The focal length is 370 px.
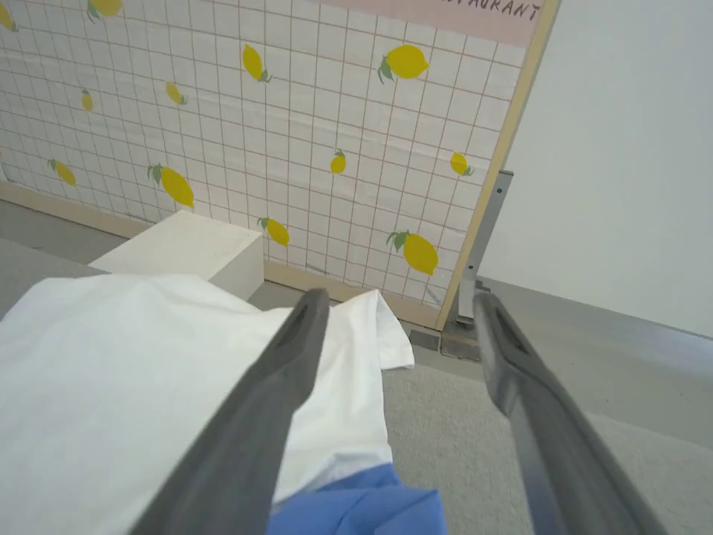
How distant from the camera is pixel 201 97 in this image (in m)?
0.75

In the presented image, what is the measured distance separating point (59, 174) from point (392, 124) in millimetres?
903

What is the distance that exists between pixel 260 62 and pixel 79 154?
572 mm

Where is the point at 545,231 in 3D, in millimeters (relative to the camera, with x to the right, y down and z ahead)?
(454, -86, 838)

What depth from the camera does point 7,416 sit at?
9.38 inches

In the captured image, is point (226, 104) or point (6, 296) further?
point (226, 104)

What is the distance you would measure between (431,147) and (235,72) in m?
0.40

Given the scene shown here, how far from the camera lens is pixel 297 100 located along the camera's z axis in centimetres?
69.4

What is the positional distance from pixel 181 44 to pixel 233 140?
190 millimetres

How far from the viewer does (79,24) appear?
0.74 m

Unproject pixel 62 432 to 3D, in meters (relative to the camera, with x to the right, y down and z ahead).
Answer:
(-0.182, 0.103, 0.233)

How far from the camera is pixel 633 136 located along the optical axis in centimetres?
67.7

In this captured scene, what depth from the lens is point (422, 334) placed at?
0.89 meters

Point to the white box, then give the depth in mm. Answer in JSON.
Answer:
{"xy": [186, 245], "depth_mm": 811}

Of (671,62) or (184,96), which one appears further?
(184,96)

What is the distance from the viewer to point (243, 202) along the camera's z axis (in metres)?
0.86

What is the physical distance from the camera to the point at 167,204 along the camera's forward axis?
3.054 ft

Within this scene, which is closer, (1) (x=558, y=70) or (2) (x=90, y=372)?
(2) (x=90, y=372)

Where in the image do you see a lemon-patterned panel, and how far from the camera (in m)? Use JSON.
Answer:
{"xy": [246, 111], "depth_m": 0.738}
